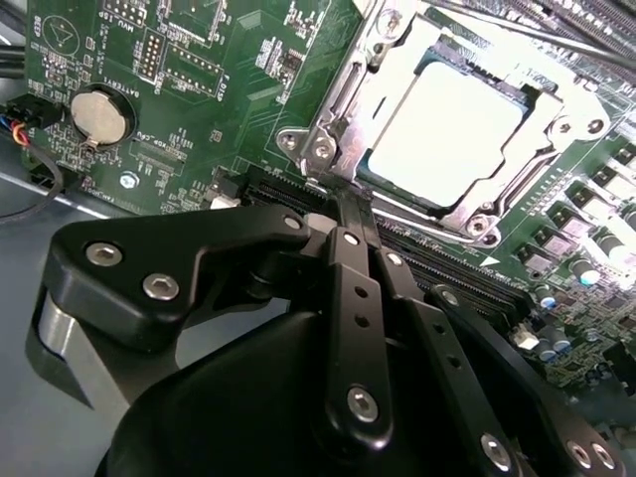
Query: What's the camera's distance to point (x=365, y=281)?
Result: Approx. 0.097 metres
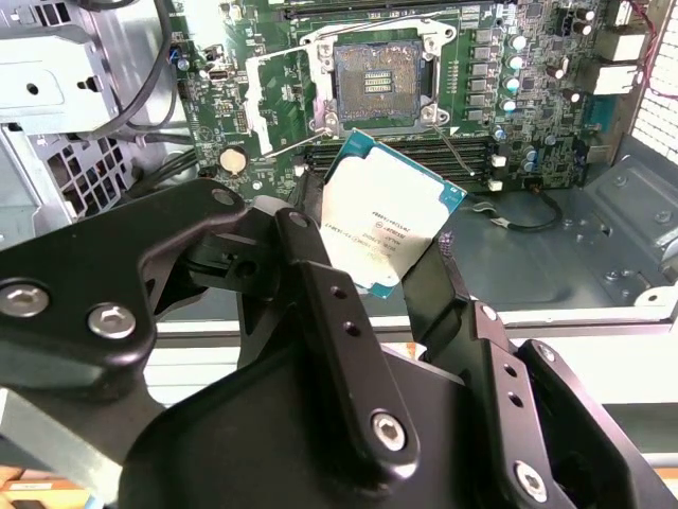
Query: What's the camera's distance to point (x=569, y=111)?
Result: Approx. 0.300 metres
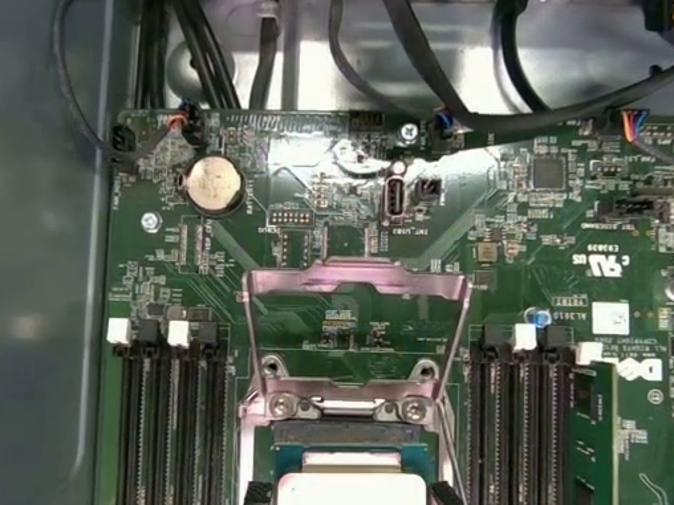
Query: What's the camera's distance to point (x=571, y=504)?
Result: Approx. 0.174 metres
